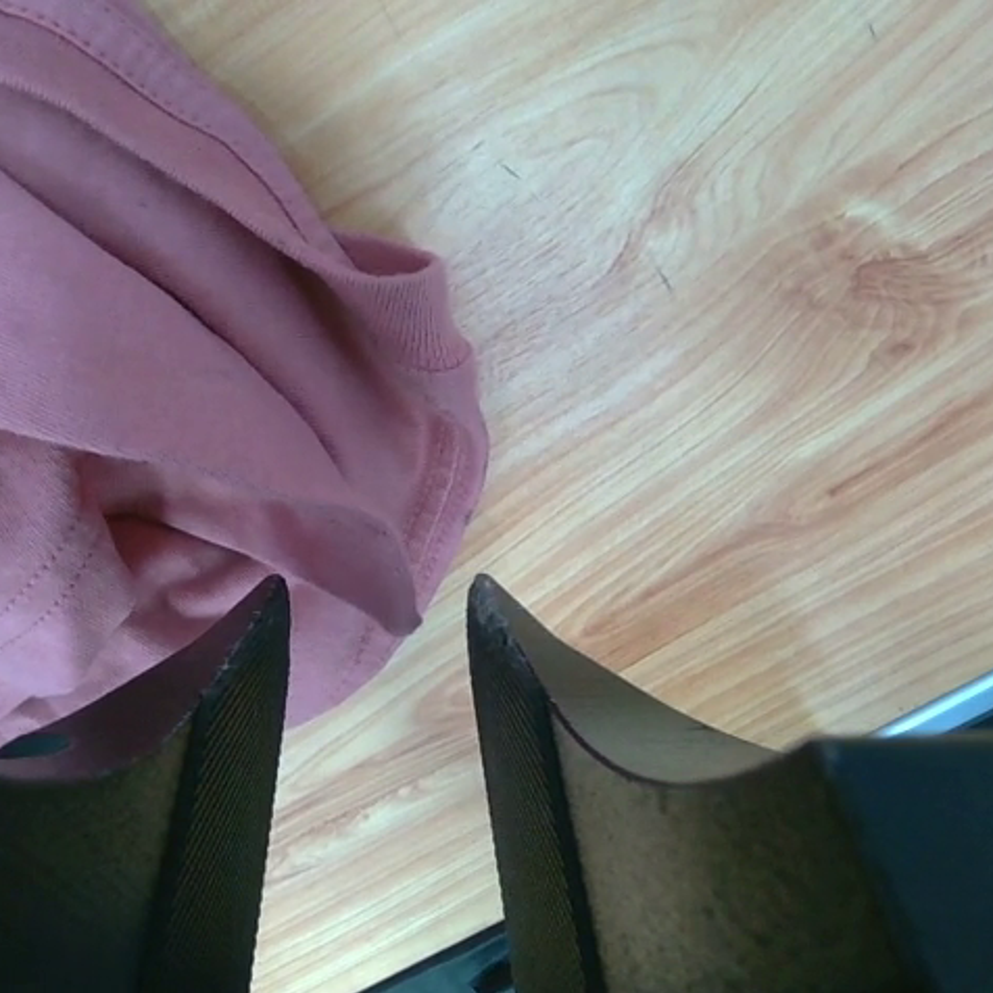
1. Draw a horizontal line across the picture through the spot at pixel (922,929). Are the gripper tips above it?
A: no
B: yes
B
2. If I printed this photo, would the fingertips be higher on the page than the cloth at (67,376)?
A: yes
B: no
B
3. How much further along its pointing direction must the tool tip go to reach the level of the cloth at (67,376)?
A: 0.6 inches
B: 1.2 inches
B
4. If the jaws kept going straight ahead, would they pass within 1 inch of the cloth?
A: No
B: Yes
A
